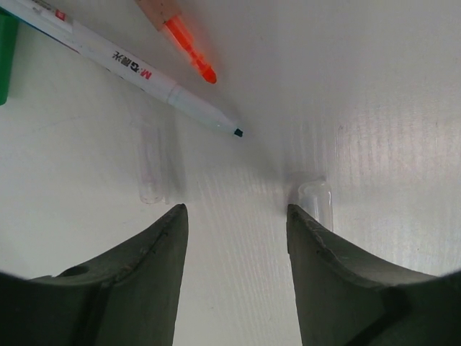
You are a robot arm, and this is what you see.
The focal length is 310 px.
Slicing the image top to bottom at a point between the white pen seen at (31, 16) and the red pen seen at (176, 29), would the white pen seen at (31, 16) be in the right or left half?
Left
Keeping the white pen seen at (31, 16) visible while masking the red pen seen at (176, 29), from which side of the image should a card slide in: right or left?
Right
